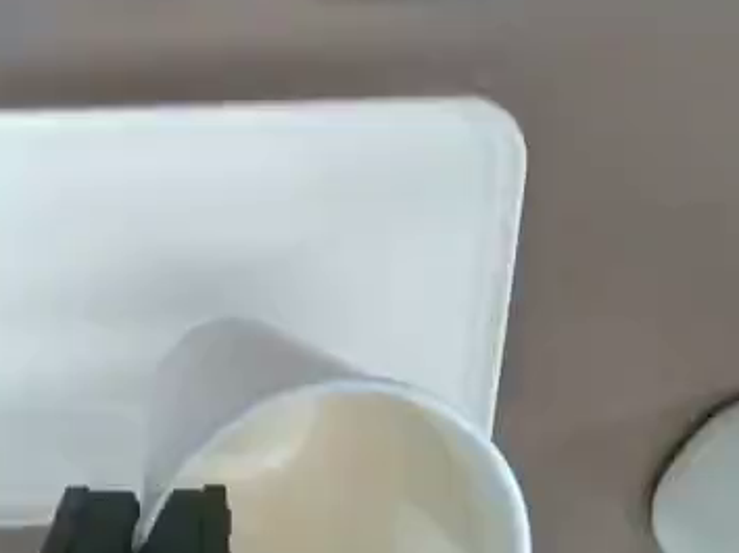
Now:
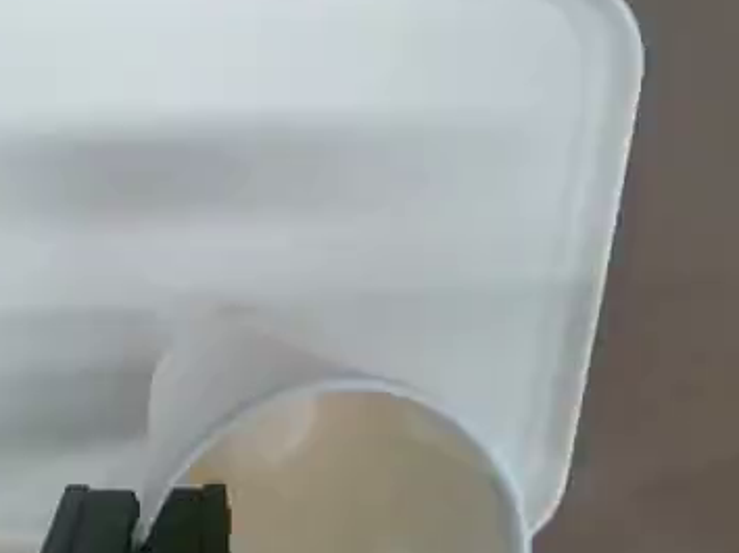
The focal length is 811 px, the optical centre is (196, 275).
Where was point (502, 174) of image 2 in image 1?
[431, 234]
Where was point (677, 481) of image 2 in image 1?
[573, 439]
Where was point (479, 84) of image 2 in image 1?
[412, 175]
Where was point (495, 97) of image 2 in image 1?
[424, 183]
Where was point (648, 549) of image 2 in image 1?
[555, 489]
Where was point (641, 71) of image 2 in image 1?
[526, 162]
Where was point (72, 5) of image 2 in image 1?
[131, 139]
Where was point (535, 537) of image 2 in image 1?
hidden
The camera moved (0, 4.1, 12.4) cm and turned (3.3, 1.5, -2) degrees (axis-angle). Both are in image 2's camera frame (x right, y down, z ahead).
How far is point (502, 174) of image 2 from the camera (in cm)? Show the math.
Same point in image 1: (431, 234)
Lens distortion: small
Corrected for the turn = (431, 234) rotated by (-3.3, -1.5, 2) degrees = (408, 289)
Disparity in y = 289 - 174 = 115 px
Pixels from centre = 289 - 275 = 14 px
Depth = (focal length * move down - pixels from centre * move ahead) / disparity = (811 * 4.1 - 14 * 12.4) / 115 = (3325.1 - 173.6) / 115 = 3151.5 / 115 = 27.4 cm
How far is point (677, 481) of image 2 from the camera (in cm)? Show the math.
Same point in image 1: (573, 439)
Lens distortion: small
Corrected for the turn = (573, 439) rotated by (-3.3, -1.5, 2) degrees = (546, 499)
Disparity in x = 546 - 677 = -131 px
Pixels from centre = 546 - 196 = 350 px
Depth = (focal length * move right - pixels from centre * move ahead) / disparity = (811 * 0 - 350 * 12.4) / (-131) = (0 - 4340) / (-131) = -4340 / (-131) = 33.1 cm
